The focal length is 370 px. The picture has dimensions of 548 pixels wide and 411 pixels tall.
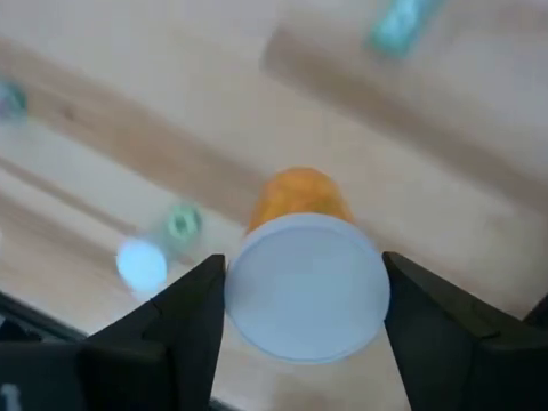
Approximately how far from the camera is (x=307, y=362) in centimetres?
9.9

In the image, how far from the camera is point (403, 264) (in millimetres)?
97

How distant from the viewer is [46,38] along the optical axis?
0.20m

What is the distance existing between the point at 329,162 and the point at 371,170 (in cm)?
2.4

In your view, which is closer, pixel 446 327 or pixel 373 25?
pixel 446 327

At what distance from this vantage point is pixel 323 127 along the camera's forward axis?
0.677 ft

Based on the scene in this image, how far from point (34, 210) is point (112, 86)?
0.350ft

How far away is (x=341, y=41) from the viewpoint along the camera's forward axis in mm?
191

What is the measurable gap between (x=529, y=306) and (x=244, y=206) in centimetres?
18.5

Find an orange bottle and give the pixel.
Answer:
[300,200]

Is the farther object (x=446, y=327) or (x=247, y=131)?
(x=247, y=131)

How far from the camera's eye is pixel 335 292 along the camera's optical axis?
9.3cm

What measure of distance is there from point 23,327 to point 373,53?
316 mm

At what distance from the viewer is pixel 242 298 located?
95 mm

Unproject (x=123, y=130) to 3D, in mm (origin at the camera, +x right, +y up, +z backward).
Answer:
(-91, 45, -220)

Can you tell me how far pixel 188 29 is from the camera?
0.20 metres

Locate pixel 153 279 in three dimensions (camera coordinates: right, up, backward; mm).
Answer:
(-60, -36, -180)

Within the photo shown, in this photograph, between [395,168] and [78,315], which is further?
[78,315]
